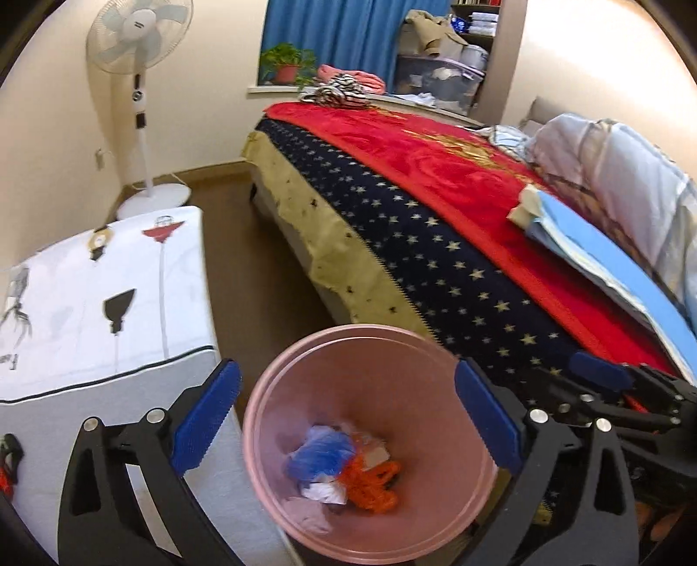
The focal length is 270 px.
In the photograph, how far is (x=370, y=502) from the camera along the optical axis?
0.270 metres

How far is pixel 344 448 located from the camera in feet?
1.075

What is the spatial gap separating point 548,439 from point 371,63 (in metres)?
2.491

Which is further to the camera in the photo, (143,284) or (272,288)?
(272,288)

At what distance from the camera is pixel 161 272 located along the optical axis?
0.953ft

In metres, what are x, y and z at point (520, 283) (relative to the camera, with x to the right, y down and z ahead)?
(0.153, -0.001, 0.205)

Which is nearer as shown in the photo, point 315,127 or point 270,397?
point 270,397

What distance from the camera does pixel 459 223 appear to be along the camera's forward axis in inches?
10.20

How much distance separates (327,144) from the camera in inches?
17.47

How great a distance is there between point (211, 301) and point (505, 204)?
75.7 centimetres

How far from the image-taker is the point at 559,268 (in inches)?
8.21

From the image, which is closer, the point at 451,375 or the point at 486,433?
the point at 486,433

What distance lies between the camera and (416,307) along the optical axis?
31.4 cm

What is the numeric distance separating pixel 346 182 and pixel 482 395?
36.7cm

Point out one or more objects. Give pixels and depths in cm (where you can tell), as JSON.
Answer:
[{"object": "white covered table", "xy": [104, 296]}, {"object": "pink bin", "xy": [371, 440], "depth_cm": 41.1}]

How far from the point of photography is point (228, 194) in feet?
3.847

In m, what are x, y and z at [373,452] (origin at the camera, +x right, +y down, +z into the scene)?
(0.041, 0.288, 0.397)

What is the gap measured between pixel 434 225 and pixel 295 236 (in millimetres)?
433
